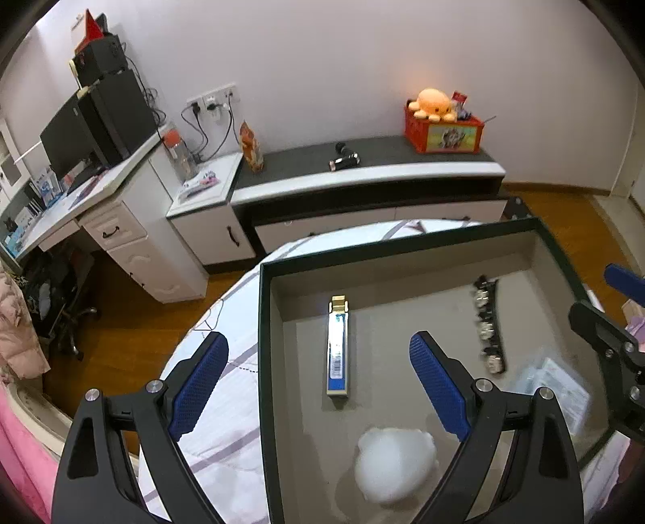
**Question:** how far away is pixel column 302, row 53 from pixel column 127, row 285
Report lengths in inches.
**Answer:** 65.1 inches.

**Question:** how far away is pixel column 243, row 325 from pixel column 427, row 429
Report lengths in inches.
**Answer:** 7.3 inches.

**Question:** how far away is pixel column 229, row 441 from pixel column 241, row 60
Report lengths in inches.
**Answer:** 46.0 inches.

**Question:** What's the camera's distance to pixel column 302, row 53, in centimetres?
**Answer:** 73.7 centimetres.

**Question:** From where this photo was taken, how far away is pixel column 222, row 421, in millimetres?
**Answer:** 169 millimetres.

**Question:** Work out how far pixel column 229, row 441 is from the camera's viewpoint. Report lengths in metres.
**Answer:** 0.157 metres.

